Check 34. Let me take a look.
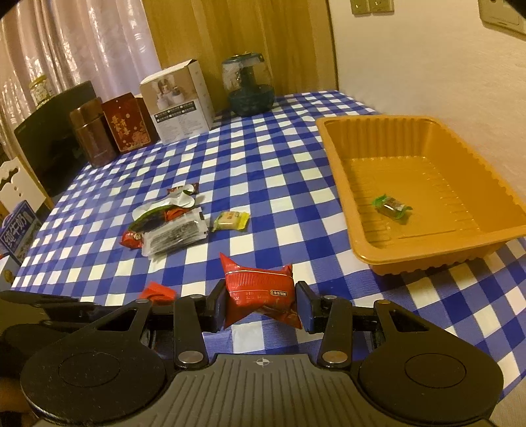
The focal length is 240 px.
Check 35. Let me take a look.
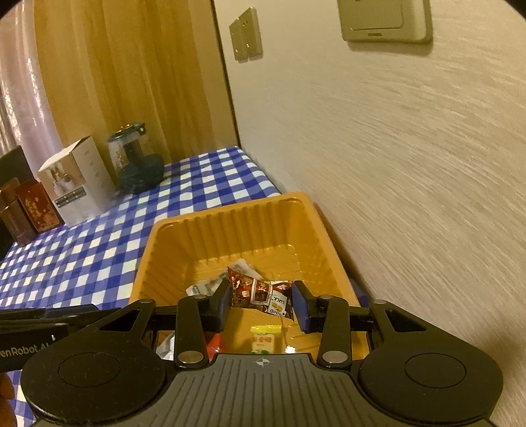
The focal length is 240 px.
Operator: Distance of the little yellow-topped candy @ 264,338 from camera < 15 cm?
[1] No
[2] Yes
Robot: 1
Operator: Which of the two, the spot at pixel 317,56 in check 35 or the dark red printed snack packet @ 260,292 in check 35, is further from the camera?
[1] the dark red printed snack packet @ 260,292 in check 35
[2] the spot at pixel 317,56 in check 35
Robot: 2
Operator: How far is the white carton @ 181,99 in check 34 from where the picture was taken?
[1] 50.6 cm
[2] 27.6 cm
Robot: 1
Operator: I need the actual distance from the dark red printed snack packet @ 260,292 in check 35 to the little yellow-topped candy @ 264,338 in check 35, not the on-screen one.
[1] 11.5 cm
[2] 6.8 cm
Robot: 1
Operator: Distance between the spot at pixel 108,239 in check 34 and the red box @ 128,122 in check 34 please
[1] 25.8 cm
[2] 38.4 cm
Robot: 2
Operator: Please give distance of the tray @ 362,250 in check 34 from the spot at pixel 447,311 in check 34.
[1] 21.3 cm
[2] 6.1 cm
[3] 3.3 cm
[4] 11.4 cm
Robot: 4
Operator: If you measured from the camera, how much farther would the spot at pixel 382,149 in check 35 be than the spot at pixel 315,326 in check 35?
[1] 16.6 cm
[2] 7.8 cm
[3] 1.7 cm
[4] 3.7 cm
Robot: 2
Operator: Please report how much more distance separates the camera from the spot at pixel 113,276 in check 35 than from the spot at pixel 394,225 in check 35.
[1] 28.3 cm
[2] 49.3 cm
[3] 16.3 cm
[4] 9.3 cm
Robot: 3
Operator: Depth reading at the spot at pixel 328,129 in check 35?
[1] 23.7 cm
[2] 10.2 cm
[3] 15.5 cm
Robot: 1
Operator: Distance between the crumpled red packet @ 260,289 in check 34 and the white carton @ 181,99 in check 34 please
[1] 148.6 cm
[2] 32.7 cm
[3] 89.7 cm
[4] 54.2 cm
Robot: 4
